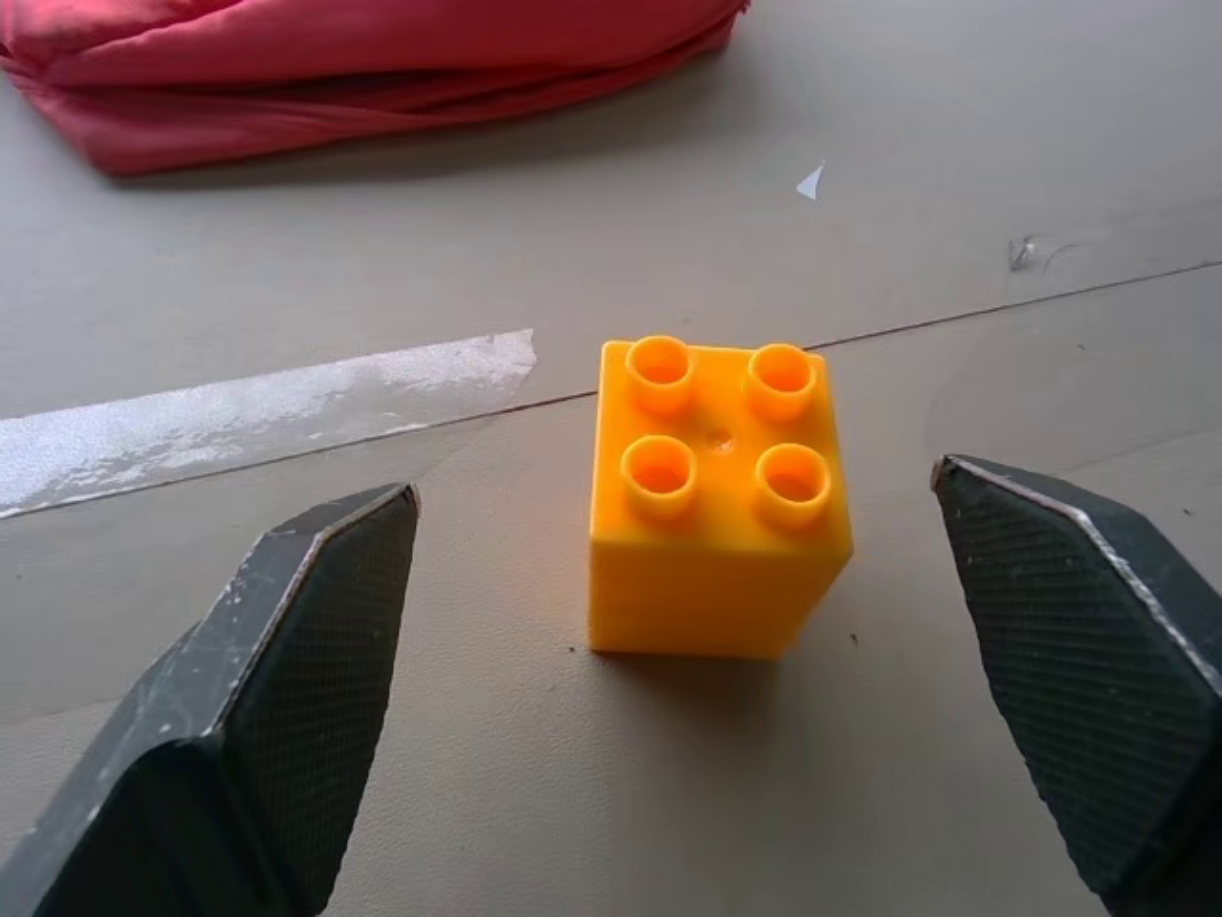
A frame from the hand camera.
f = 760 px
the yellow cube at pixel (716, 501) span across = 3.2 centimetres
